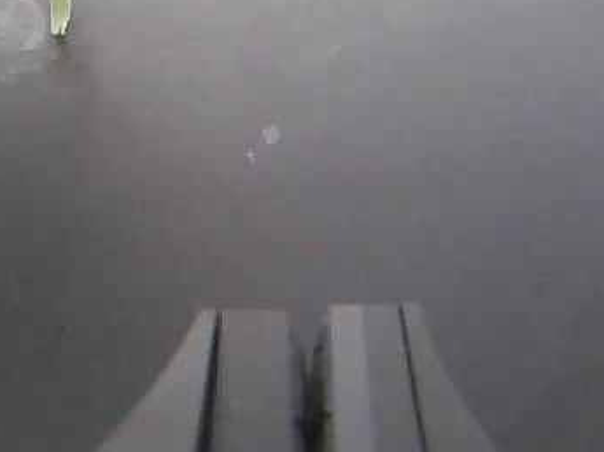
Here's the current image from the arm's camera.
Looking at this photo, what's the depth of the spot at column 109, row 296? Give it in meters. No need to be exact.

Roughly 0.33m.

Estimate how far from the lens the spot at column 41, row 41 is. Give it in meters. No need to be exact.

Roughly 0.50m.

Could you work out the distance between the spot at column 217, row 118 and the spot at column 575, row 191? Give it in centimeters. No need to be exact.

Roughly 17cm.

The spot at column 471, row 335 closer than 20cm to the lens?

No.

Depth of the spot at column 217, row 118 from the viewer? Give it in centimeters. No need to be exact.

Roughly 41cm.

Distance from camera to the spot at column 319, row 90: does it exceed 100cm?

No.

